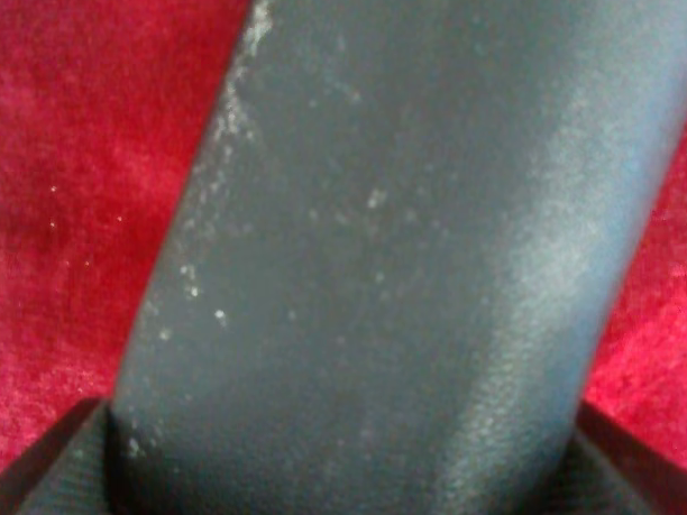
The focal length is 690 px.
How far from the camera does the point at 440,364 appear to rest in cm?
8.2

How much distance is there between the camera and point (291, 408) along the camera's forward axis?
8.3 centimetres

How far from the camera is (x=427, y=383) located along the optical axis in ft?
0.268

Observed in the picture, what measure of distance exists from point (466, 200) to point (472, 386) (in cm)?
2.2

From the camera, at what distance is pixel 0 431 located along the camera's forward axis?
0.620 ft

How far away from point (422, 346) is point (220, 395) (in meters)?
0.026

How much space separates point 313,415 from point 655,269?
4.64 inches

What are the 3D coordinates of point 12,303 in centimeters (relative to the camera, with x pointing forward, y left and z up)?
(17.8, 8.4, -1.2)

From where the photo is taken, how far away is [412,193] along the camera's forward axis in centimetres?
8.2

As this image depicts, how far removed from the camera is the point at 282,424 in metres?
0.083

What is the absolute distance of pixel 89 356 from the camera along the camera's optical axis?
18.1 centimetres

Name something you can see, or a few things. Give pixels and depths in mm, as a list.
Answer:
- dark grey case (401, 261): 81 mm

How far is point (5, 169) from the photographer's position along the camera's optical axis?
16.7 cm

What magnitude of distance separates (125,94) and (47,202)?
3.3 cm

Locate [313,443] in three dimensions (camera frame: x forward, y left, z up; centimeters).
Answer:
(8.3, 0.4, -2.2)

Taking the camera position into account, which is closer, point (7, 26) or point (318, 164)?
point (318, 164)

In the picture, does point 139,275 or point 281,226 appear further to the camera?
point 139,275
